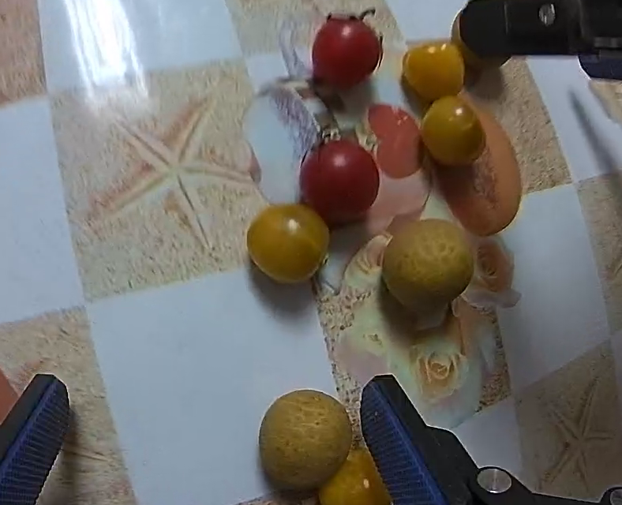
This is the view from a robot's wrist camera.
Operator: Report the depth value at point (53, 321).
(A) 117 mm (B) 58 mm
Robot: A
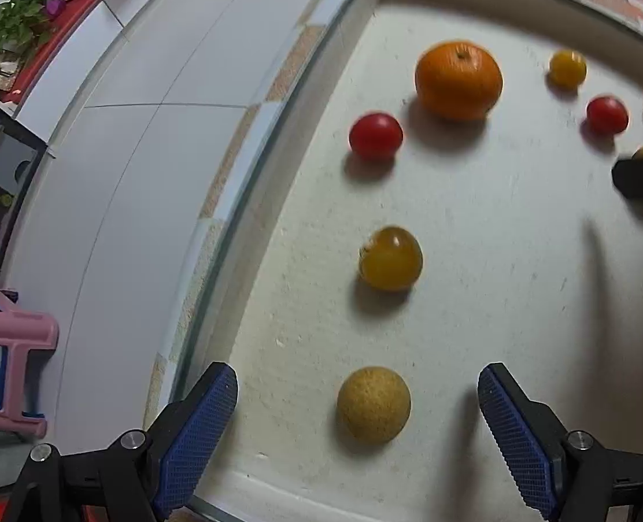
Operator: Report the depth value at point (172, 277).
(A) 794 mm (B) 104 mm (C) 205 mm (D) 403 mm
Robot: A
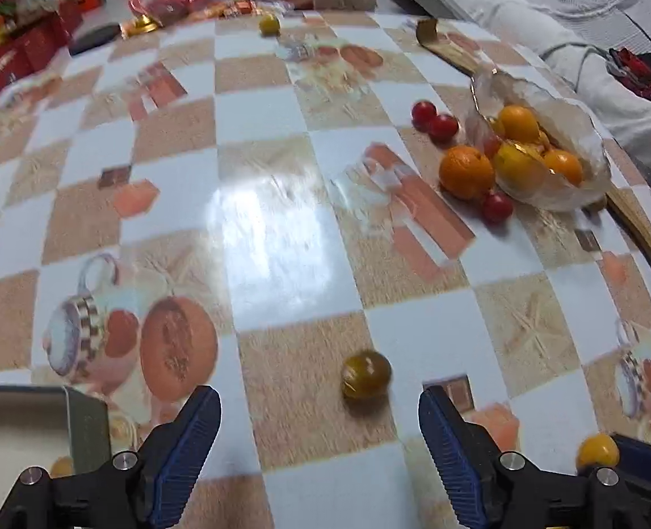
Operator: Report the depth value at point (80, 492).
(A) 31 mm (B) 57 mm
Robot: B
